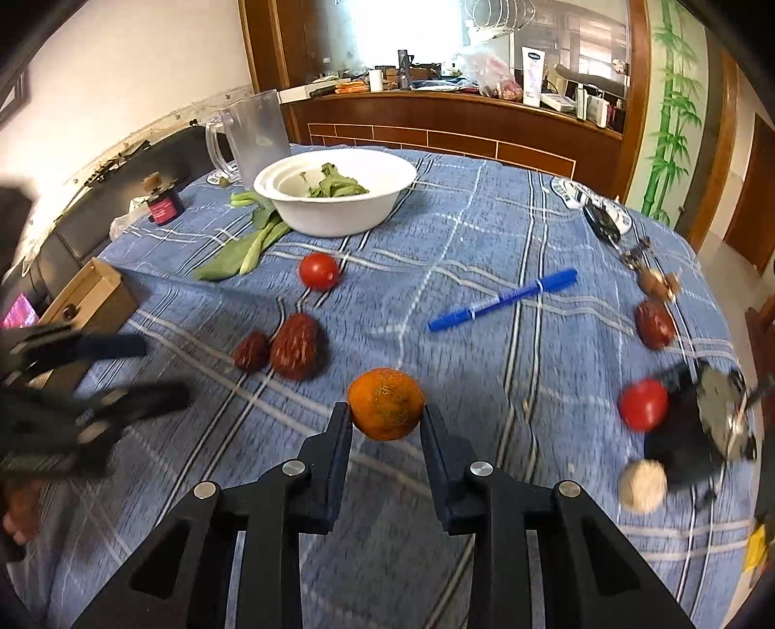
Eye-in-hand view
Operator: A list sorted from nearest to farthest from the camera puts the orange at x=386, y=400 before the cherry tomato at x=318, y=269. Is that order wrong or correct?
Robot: correct
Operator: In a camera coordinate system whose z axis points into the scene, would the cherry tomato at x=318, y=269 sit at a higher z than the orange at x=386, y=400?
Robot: yes
